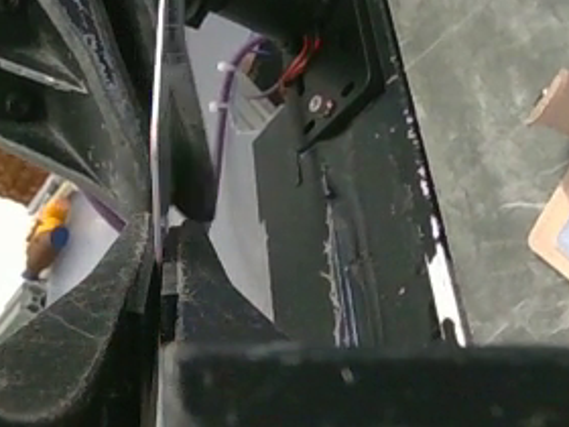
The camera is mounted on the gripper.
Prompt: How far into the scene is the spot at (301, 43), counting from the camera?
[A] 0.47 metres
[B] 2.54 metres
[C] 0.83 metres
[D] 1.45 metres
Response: [A] 0.47 metres

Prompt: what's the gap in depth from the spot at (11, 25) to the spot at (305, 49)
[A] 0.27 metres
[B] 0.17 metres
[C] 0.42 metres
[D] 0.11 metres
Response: [A] 0.27 metres

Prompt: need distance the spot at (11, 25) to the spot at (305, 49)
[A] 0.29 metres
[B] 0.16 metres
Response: [A] 0.29 metres

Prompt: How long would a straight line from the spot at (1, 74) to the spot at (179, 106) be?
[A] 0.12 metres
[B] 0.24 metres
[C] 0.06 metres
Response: [C] 0.06 metres

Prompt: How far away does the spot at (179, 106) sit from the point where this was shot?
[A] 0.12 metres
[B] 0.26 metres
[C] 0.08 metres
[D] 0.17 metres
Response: [D] 0.17 metres

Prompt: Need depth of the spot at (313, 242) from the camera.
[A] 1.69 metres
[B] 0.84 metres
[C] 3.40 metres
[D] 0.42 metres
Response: [D] 0.42 metres

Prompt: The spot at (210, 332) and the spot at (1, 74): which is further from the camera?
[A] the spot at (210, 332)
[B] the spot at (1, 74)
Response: [B] the spot at (1, 74)

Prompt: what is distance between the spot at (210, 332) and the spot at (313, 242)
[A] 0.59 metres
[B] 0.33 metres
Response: [B] 0.33 metres

